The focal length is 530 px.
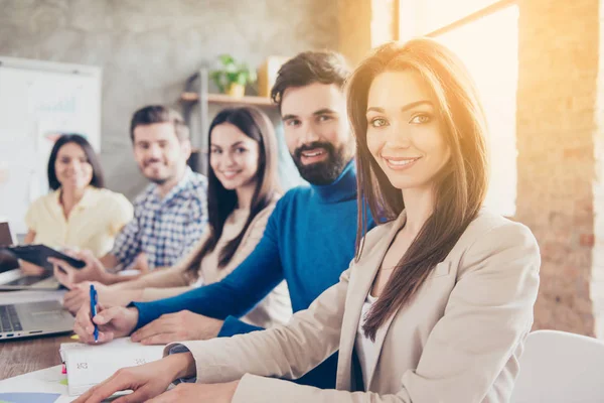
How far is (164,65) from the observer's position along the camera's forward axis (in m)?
4.40

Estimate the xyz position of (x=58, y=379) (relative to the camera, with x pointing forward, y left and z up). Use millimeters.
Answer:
(1036, 473, -345)

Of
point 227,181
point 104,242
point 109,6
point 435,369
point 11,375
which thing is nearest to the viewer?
point 435,369

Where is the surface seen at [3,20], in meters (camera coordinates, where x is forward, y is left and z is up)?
(3.98, 2.23, 1.35)

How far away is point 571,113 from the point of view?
217 centimetres

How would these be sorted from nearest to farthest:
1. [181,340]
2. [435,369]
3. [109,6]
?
[435,369] → [181,340] → [109,6]

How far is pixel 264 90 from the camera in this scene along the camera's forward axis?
443 cm

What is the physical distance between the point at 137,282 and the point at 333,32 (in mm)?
3507

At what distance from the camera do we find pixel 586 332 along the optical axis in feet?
6.96

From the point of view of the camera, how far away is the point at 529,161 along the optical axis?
239 cm

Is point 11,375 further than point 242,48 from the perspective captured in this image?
No

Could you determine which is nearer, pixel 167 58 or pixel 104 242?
pixel 104 242

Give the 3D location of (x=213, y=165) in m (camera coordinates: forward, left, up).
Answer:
(2.02, 0.33, 0.14)

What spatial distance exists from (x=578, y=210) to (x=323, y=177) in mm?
1262

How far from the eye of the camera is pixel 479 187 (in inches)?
34.7

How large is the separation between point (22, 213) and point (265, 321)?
309cm

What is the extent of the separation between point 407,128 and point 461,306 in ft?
1.05

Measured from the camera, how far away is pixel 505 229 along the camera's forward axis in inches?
31.1

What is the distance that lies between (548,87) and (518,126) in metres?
0.23

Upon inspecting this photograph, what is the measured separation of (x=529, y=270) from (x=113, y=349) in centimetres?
90

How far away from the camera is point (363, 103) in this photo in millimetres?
1075

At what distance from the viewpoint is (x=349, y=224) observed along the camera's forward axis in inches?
55.5

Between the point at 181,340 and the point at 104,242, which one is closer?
the point at 181,340
